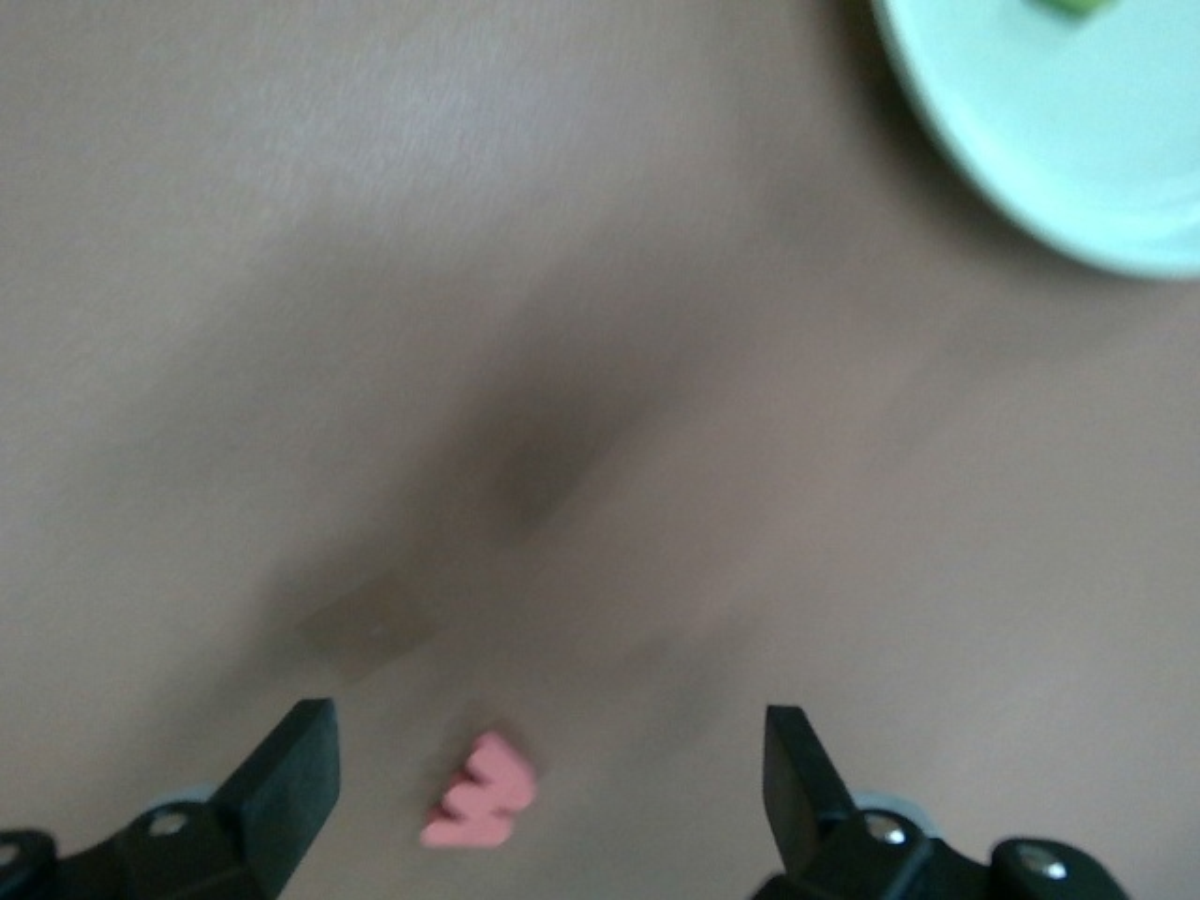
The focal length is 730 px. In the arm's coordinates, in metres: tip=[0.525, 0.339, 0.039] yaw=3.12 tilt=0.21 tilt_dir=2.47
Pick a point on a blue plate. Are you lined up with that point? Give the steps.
Blue plate: at (1069, 113)
Going straight down, the gripper lands at: (538, 625)
Gap right in the image ≈ 0.143 m
Gap up in the image ≈ 0.138 m
Image right, in the arm's axes = (cos(yaw), sin(yaw)) = (cos(3.12), sin(3.12)) = (-1.000, 0.022)
Image up, in the arm's axes = (-sin(yaw), cos(yaw)) = (-0.022, -1.000)
Move = gap right × image right + gap up × image up = 0.143 × (-1.000, 0.022) + 0.138 × (-0.022, -1.000) = (-0.146, -0.135) m
Target = tip + move = (0.525, 0.339) + (-0.146, -0.135) = (0.379, 0.204) m
Length of the move = √((-0.146)² + (-0.135)²) = 0.199 m
Lined up (within 0.02 m)? 0.199 ≥ 0.02, so no
